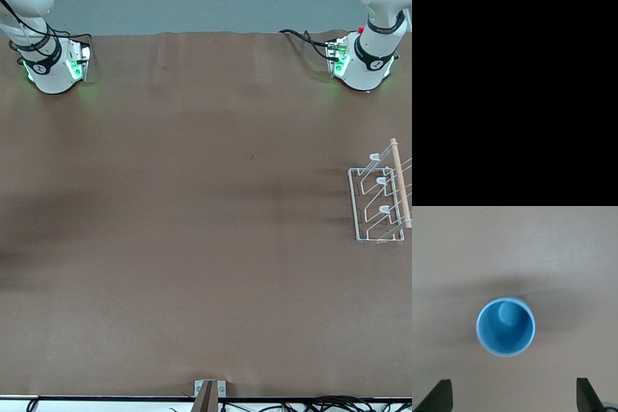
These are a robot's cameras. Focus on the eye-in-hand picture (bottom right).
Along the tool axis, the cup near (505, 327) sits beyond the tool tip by 0.222 m.
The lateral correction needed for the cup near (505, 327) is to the left.
